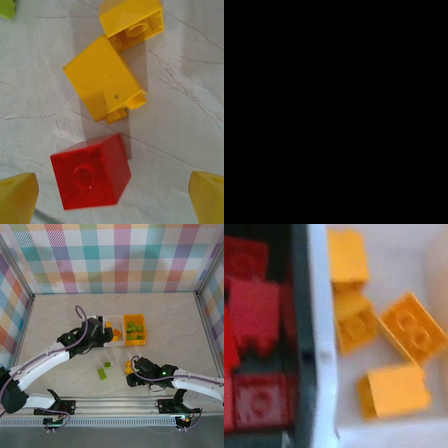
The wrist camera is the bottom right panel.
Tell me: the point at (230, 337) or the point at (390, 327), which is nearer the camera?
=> the point at (230, 337)
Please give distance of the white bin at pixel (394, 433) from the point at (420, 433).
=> about 1.8 centimeters
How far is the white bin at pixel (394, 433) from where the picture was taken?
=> about 25.4 centimeters
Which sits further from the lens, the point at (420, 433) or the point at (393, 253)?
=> the point at (393, 253)
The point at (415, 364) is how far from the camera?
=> about 28.6 centimeters
